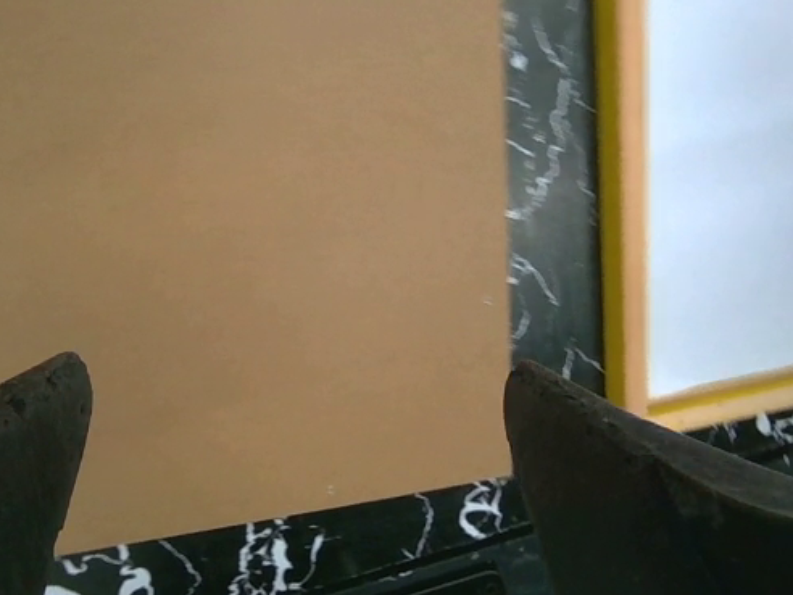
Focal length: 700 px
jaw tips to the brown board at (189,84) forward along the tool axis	8in
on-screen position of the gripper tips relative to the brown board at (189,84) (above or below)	Below
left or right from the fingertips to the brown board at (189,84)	Left
